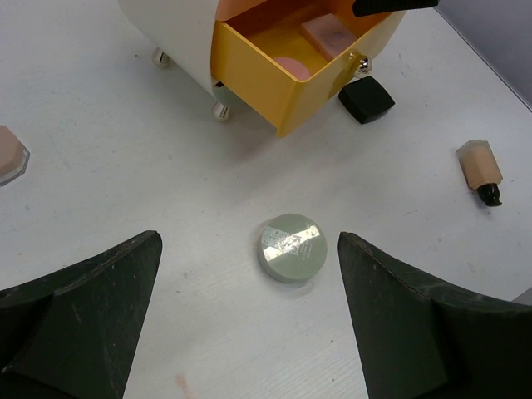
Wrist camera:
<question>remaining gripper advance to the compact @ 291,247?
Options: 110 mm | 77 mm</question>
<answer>110 mm</answer>
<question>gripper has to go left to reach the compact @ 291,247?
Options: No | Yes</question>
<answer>No</answer>
